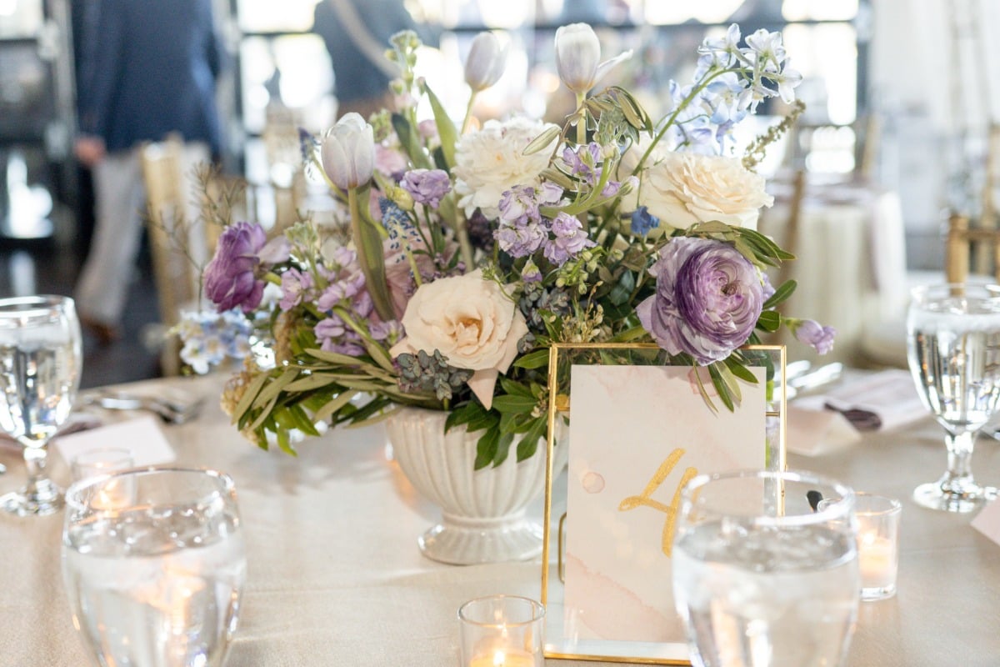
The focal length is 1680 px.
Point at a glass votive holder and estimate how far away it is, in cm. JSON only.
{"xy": [877, 544], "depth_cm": 116.2}
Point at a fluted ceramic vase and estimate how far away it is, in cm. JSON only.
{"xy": [470, 491], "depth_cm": 123.0}
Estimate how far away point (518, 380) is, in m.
1.21
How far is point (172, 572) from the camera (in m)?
0.94
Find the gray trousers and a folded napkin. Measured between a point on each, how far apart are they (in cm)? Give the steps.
Gray trousers: pixel (120, 232), depth ≈ 479.5 cm
Folded napkin: pixel (852, 412), depth ≈ 152.6 cm
Difference across the image ≈ 144.7 cm
Depth difference = 479.5 - 152.6 = 326.9 cm
Total distance = sqrt(difference across the image^2 + depth difference^2) = sqrt(144.7^2 + 326.9^2) = 357.5 cm
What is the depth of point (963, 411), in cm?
131.7
